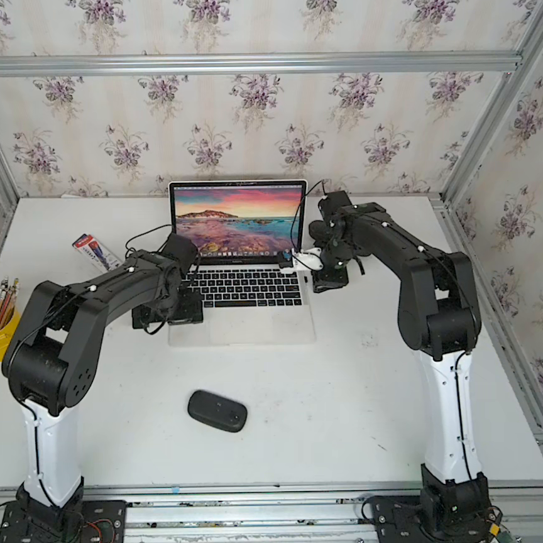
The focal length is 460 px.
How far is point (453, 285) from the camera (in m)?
0.630
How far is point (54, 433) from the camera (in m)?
0.558
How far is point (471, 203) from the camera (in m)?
1.197
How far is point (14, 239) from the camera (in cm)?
114.5
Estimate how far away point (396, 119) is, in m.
1.111
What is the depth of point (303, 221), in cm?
103.4
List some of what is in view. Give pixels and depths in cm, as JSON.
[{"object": "pencils in cup", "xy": [5, 299], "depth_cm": 84.0}]
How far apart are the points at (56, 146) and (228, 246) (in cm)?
50.5
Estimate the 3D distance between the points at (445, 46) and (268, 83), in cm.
37.7
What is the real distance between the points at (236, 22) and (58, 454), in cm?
82.9
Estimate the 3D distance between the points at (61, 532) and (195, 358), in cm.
37.4
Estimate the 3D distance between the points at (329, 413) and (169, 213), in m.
0.522
